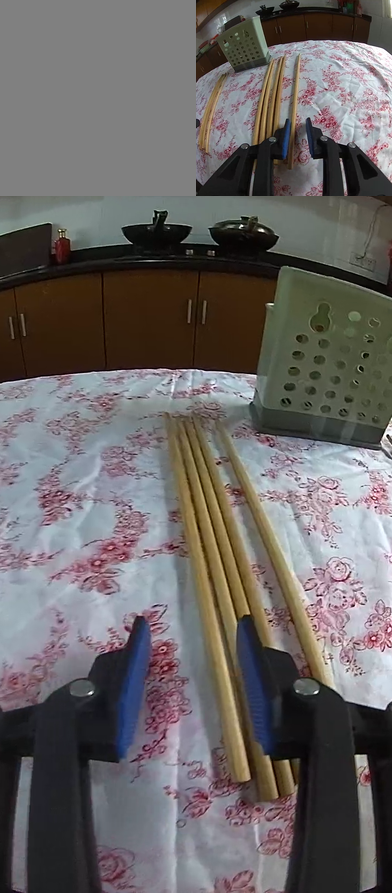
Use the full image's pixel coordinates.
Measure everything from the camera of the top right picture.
| the point at (x=317, y=53) or the lone chopstick at (x=295, y=98) nearer camera | lone chopstick at (x=295, y=98) |
| straight-line distance the point at (x=224, y=138) to the lone chopstick at (x=295, y=98) (m) | 0.157 |
| distance from the point at (x=277, y=20) to the point at (x=355, y=137) (m) | 1.415 |
